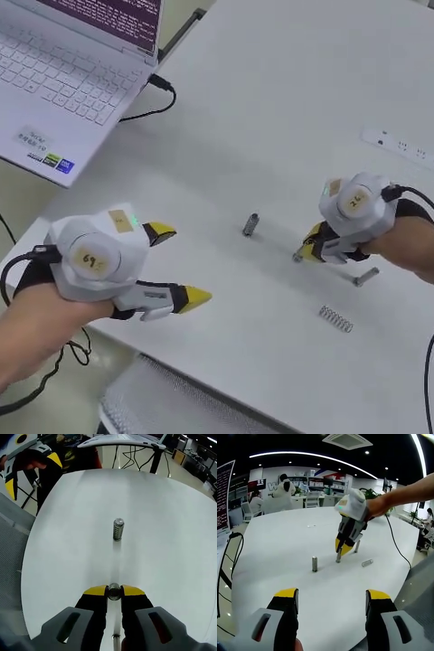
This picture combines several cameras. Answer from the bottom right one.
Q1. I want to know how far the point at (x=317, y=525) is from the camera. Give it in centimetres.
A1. 63.5 centimetres

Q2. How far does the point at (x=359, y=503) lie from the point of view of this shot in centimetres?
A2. 19.6 centimetres

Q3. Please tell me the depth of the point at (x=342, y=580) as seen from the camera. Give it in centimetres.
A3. 26.7 centimetres

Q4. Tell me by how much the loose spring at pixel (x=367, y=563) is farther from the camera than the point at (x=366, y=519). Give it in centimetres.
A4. 8.6 centimetres

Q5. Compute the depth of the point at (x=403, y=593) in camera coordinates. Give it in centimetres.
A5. 21.0 centimetres

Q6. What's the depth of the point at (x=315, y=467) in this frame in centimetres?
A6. 469.9 centimetres

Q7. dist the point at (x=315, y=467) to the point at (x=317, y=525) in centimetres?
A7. 624.7 centimetres

